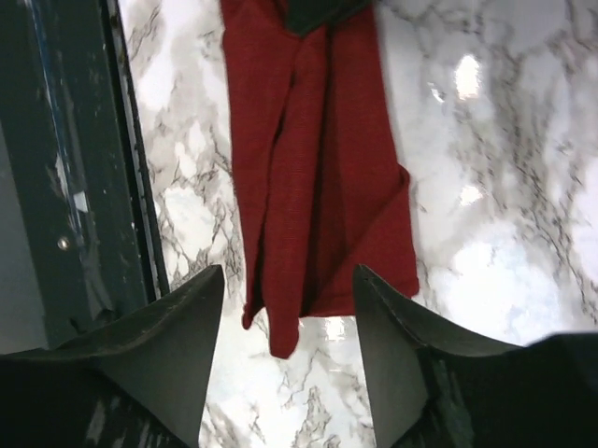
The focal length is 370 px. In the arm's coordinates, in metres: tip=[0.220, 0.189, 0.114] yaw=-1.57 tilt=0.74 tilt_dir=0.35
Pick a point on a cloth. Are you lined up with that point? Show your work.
Cloth: at (324, 200)
Where the gripper would land if lowered vertically: (334, 232)
Error right in the picture ≈ -0.006 m
Error up in the picture ≈ 0.020 m
Picture right, in the arm's axes = (cos(yaw), sin(yaw)) = (cos(-1.57), sin(-1.57)) = (0.001, -1.000)
Picture up, in the arm's axes = (-sin(yaw), cos(yaw)) = (1.000, 0.001)
Move = error right · picture right + error up · picture up = -0.006 · (0.001, -1.000) + 0.020 · (1.000, 0.001) = (0.020, 0.006) m
New position = tip + move = (0.220, 0.189) + (0.020, 0.006) = (0.240, 0.195) m
Distance to move = √(0.020² + 0.006²) = 0.021 m
Lined up (within 0.02 m)? 0.021 ≥ 0.02, so no
